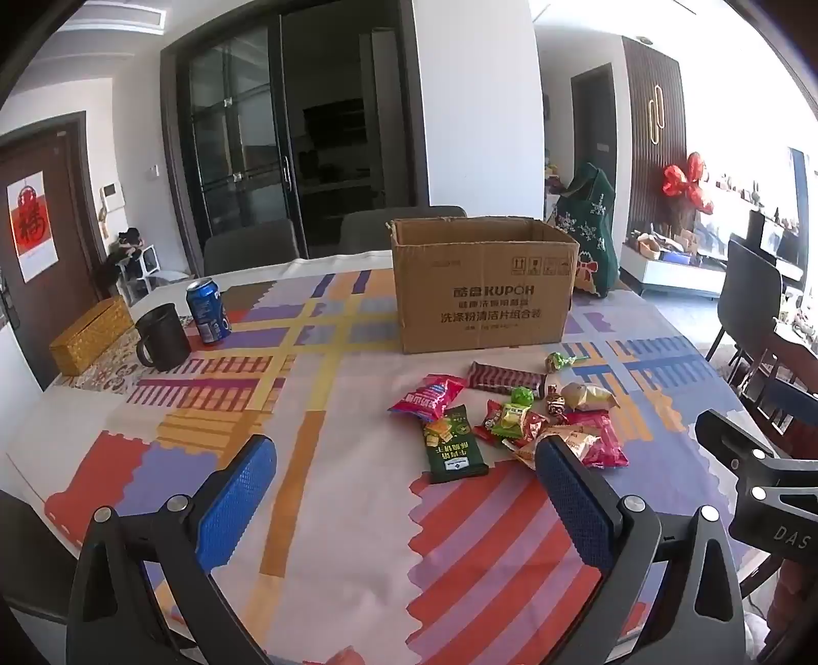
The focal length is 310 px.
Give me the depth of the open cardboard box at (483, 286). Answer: As far as I can tell, the open cardboard box at (483, 286) is 357 mm from the camera.
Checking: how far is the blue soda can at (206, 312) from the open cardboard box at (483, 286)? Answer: From the blue soda can at (206, 312) to the open cardboard box at (483, 286) it is 438 mm.
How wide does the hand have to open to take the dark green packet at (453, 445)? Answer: The real width of the dark green packet at (453, 445) is roughly 46 mm.
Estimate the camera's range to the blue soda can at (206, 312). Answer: The blue soda can at (206, 312) is at a depth of 453 mm.
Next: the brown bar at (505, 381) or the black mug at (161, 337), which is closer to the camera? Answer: The brown bar at (505, 381) and the black mug at (161, 337) differ in depth, and the closer of them is the brown bar.
